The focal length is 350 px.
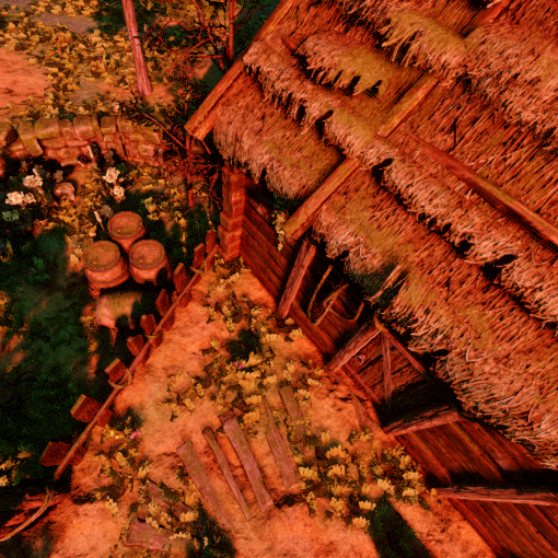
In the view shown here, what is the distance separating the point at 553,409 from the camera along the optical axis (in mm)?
3210

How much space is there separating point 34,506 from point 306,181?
5.10 metres

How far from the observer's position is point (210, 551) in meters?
5.04

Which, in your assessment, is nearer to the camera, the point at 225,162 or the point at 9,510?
the point at 9,510

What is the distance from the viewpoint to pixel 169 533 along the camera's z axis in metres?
5.19

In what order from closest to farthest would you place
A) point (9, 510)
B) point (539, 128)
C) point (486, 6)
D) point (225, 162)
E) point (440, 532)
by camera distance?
point (539, 128), point (486, 6), point (9, 510), point (225, 162), point (440, 532)

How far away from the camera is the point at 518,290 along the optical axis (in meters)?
3.21

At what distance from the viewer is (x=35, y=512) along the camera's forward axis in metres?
4.27

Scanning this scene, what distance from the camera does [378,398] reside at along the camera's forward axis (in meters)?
6.32

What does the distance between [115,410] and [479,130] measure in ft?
21.0

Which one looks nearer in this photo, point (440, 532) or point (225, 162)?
point (225, 162)

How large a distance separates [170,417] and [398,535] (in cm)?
404

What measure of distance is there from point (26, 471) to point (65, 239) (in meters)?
4.30

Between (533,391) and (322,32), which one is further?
(322,32)

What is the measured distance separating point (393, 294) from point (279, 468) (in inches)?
149

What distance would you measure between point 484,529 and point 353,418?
2382mm

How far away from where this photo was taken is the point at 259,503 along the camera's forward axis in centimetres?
555

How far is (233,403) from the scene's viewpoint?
20.5 ft

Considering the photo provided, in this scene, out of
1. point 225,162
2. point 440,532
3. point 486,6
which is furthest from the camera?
point 440,532

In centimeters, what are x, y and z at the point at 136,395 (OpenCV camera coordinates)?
(-249, 200, 600)

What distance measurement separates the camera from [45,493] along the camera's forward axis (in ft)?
14.3

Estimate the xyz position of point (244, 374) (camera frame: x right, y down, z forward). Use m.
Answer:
(-0.64, 1.71, 6.36)

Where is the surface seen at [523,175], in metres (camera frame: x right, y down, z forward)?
(2.24, -0.96, 3.31)
